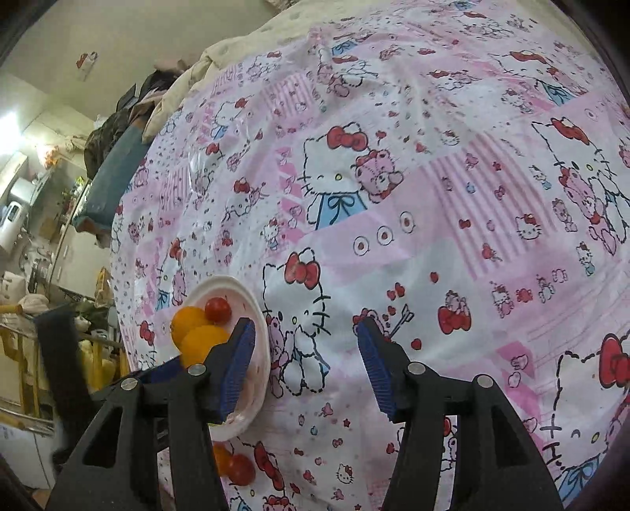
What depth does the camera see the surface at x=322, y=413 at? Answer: Depth: 17.1 centimetres.
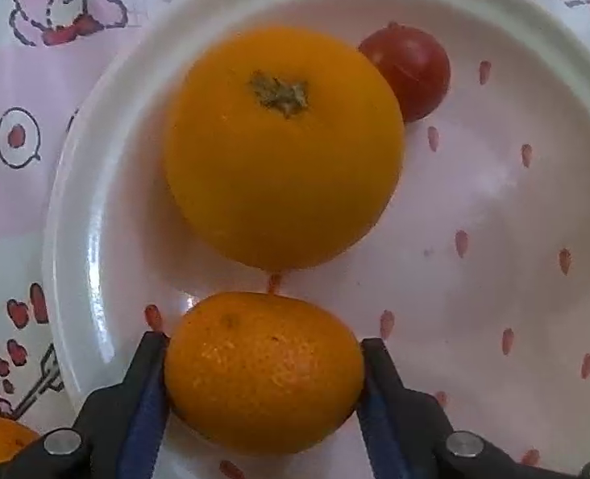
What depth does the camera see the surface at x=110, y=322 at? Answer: Depth: 12.2 centimetres.
